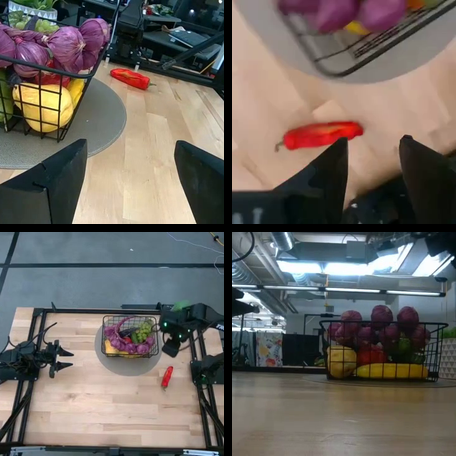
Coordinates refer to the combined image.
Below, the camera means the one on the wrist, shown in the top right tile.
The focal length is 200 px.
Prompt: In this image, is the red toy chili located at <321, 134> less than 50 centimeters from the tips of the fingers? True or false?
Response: True

